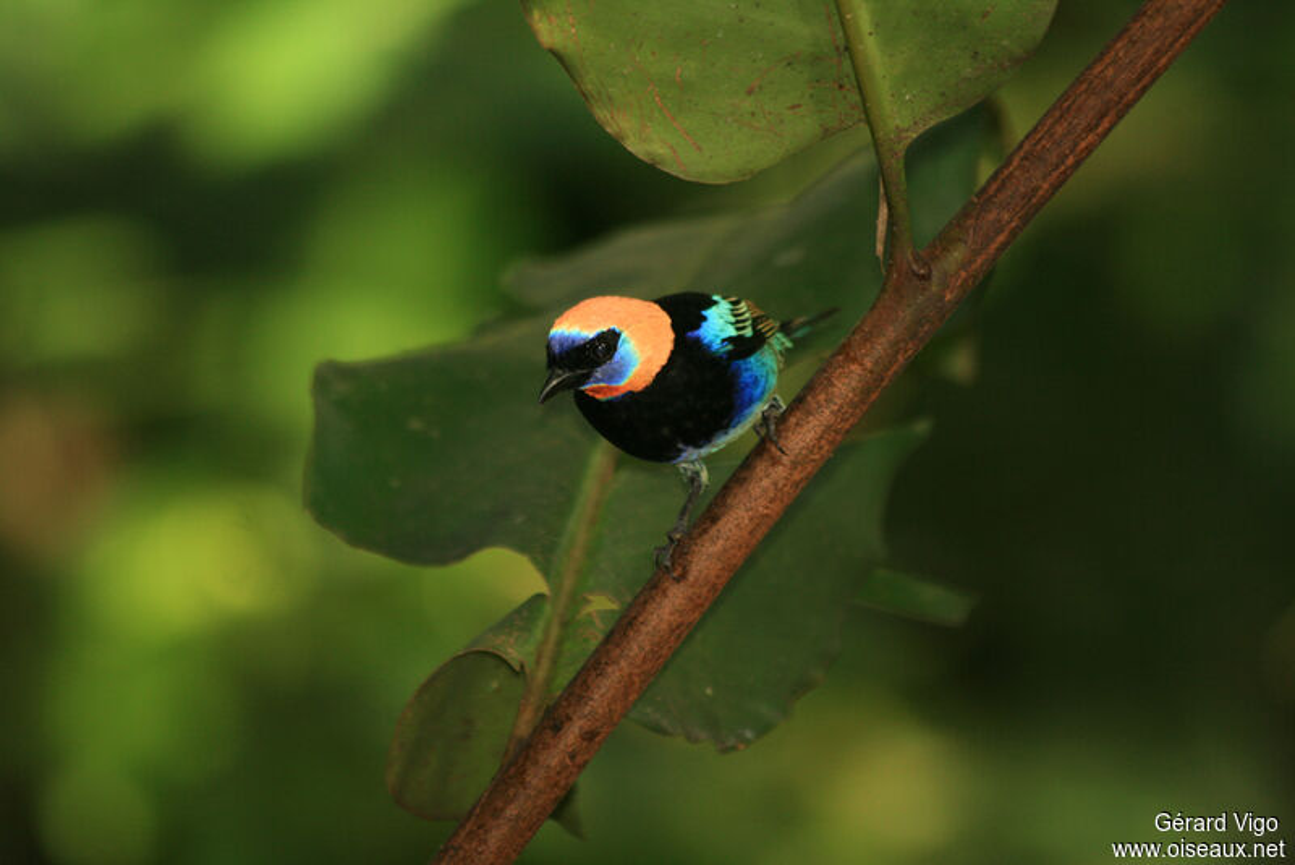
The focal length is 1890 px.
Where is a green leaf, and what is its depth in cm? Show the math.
Pixel: (598, 499)
Endpoints: (389, 771), (981, 135)
Size in the image = sqrt((981 - 389)^2 + (771 - 135)^2) = 869 px
Physical size: about 24.1 cm
Distance = focal length * physical size / size in the image = 1890 * 24.1 / 869 = 52.4 cm
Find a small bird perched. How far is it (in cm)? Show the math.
Pixel: (672, 376)
Endpoints: (549, 363), (772, 389)
Size in the image = sqrt((772 - 549)^2 + (389 - 363)^2) = 225 px
Physical size: about 5.5 cm
Distance = focal length * physical size / size in the image = 1890 * 5.5 / 225 = 46.2 cm
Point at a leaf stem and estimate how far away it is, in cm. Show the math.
Pixel: (562, 590)
Endpoints: (507, 758), (607, 444)
Size in the image = sqrt((607 - 507)^2 + (758 - 444)^2) = 330 px
Physical size: about 8.6 cm
Distance = focal length * physical size / size in the image = 1890 * 8.6 / 330 = 49.3 cm
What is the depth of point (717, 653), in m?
0.509
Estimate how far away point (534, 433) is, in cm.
54.2
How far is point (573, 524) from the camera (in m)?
0.510
